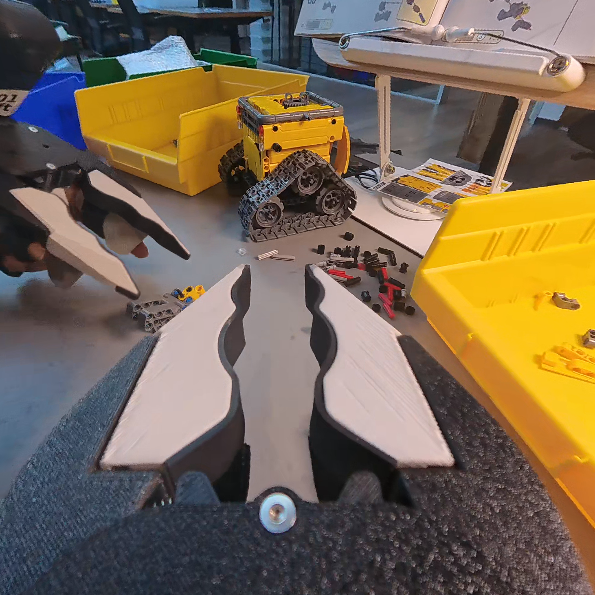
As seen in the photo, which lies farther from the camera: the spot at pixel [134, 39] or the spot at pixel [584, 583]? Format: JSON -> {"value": "spot at pixel [134, 39]"}
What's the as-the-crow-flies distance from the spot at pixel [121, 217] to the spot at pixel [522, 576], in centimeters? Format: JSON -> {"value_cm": 31.2}
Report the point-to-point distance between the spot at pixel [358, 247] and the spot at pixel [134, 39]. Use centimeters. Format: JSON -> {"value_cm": 376.3}
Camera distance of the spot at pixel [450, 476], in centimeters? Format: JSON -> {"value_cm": 6.2}
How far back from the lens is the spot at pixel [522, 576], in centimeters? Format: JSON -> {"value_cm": 4.9}
